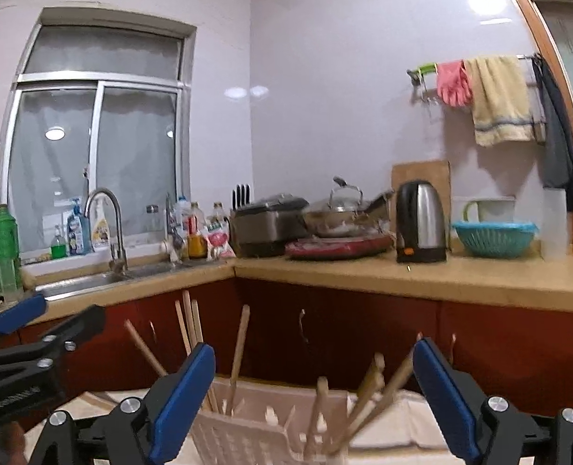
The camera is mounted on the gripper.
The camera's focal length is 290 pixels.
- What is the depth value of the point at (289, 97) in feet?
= 5.1
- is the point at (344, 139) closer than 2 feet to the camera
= No
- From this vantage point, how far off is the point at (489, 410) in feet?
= 0.2
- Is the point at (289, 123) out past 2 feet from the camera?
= Yes
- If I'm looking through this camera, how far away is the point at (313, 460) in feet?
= 0.7
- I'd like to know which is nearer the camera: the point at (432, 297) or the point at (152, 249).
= point at (432, 297)
